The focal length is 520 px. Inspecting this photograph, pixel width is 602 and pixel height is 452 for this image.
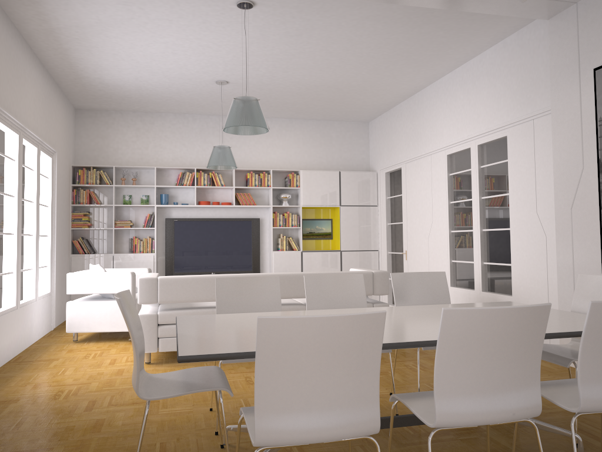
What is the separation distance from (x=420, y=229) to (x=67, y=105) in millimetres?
5906

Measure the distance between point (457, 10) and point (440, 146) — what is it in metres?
2.82

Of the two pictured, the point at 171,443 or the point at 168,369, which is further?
the point at 168,369

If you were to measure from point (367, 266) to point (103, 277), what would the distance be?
4947 mm

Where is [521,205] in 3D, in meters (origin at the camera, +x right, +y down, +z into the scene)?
(2.43, -0.11, 5.76)

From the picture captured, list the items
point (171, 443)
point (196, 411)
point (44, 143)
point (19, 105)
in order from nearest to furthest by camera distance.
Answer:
point (171, 443) → point (196, 411) → point (19, 105) → point (44, 143)

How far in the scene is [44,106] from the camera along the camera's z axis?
6.78m

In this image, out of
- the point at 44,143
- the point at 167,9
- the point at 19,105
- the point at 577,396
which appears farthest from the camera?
the point at 44,143

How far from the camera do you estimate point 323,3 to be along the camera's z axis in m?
5.10

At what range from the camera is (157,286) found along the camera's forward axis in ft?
16.8

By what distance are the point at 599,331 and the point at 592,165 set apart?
2.91 metres

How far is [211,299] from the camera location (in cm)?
522

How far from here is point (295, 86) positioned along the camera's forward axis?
307 inches

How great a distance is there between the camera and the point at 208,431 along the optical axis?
326 centimetres

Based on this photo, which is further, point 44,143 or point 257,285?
point 44,143

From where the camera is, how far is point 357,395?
1917 mm

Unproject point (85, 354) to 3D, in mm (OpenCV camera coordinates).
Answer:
(-2323, 1496, 5619)

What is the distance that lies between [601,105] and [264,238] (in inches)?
243

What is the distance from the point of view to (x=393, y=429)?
3.26 meters

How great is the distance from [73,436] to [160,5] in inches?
153

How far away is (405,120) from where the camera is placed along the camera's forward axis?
8.64m

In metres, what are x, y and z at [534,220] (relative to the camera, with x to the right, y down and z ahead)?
(2.48, 0.06, 5.56)

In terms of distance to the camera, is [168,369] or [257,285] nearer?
[257,285]
